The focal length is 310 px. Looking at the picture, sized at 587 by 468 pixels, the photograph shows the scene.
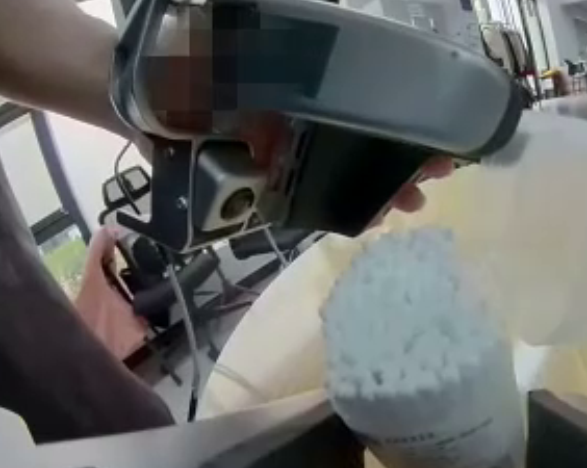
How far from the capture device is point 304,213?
0.164 m

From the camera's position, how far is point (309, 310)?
10.01 inches

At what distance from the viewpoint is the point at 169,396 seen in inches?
73.83

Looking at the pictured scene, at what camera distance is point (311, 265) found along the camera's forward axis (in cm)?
33.7

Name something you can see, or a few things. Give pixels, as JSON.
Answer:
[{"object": "clear cotton swab container", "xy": [419, 385]}, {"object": "lid", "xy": [583, 229]}]

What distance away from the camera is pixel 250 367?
221mm
